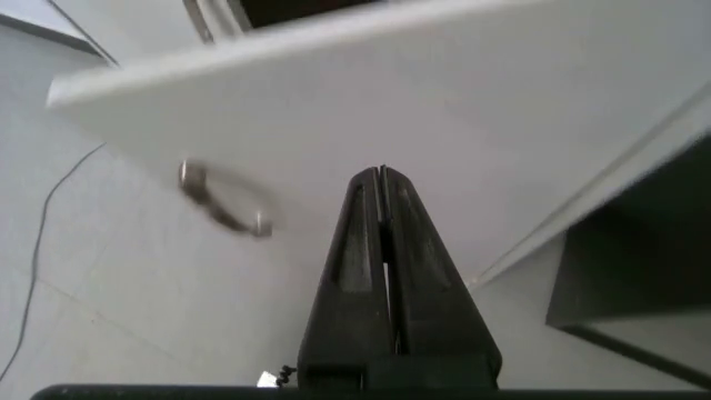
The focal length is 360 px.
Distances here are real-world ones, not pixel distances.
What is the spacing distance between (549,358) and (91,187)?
56.52 inches

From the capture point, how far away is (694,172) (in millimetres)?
480

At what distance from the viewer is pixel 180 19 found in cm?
28.7

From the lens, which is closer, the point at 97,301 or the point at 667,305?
the point at 667,305

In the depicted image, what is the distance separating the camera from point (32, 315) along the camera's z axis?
42.67 inches

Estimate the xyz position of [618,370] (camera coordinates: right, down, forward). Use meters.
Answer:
(0.596, 0.385, 0.808)

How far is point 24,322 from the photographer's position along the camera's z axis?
1081 millimetres

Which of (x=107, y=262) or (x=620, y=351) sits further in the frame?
(x=107, y=262)

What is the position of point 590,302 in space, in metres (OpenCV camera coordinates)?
(0.436, 0.190, 0.661)

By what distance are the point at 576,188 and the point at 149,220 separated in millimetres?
1175

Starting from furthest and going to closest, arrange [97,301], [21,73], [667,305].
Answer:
1. [21,73]
2. [97,301]
3. [667,305]

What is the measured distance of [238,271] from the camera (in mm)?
1029

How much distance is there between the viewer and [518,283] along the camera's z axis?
2.949ft

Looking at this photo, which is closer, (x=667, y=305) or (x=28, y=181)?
(x=667, y=305)

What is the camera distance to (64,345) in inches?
40.74

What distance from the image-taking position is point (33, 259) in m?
1.147

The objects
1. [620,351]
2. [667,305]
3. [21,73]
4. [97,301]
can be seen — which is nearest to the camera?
[667,305]

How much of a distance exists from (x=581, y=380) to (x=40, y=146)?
180.8 centimetres

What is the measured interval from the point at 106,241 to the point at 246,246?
1.536 ft

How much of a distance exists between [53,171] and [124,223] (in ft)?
1.243

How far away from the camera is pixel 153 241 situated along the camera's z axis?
3.607 ft

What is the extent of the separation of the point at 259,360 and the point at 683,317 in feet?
2.839

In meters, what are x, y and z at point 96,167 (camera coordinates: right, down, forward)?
(-0.872, -0.109, 1.224)
